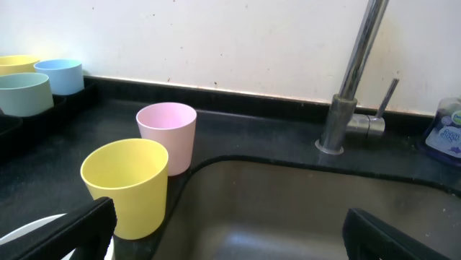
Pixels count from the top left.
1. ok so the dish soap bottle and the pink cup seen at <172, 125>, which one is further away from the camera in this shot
dish soap bottle
